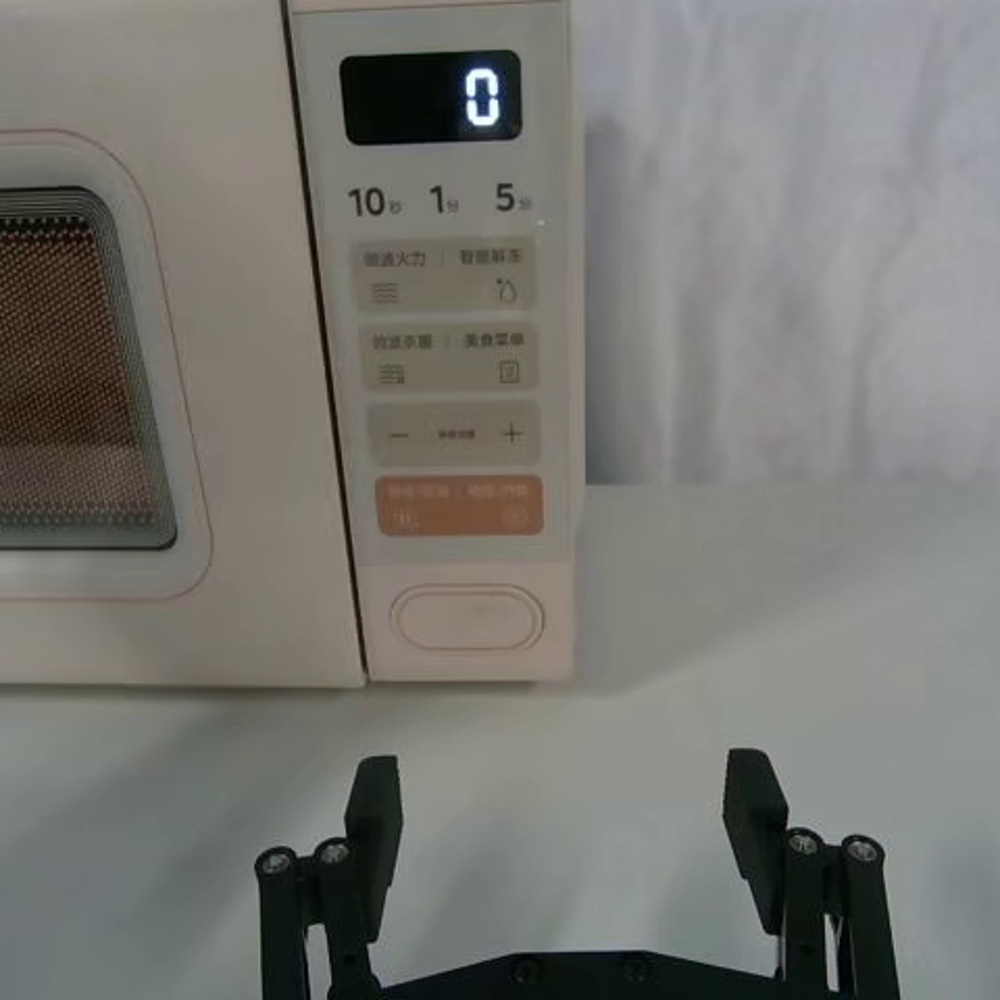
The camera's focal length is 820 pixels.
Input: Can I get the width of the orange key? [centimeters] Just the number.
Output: 2.2
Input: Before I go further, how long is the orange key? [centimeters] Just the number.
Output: 5.8
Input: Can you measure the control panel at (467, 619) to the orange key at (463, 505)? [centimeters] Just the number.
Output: 4.7
